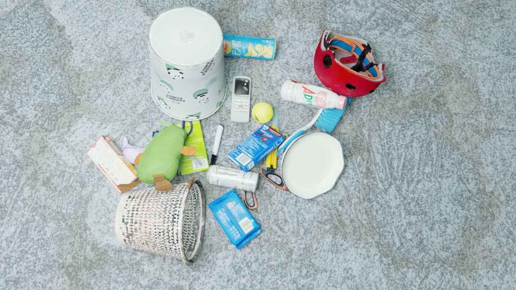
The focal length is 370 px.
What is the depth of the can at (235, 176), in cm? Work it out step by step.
Edges: (206, 173), (258, 183)
Actual span across the line of sight: about 15.3 cm
Apparent span = sqrt((258 - 206)^2 + (183 - 173)^2) = 53 px
Depth = focal length * actual span / apparent span = 370 * 15.3 / 53 = 106.8 cm
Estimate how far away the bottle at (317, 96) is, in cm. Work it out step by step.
Edges: (280, 89), (347, 103)
Actual span across the line of sight: about 20.5 cm
Apparent span = sqrt((347 - 280)^2 + (103 - 89)^2) = 68 px
Depth = focal length * actual span / apparent span = 370 * 20.5 / 68 = 111.5 cm
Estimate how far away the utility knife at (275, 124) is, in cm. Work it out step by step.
Edges: (277, 107), (270, 171)
Actual span across the line of sight: about 19.5 cm
Apparent span = sqrt((277 - 270)^2 + (171 - 107)^2) = 64 px
Depth = focal length * actual span / apparent span = 370 * 19.5 / 64 = 112.7 cm
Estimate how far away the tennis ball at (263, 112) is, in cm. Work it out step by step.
Edges: (262, 101), (262, 123)
Actual span across the line of sight: about 6.7 cm
Apparent span = 123 - 101 = 22 px
Depth = focal length * actual span / apparent span = 370 * 6.7 / 22 = 112.7 cm
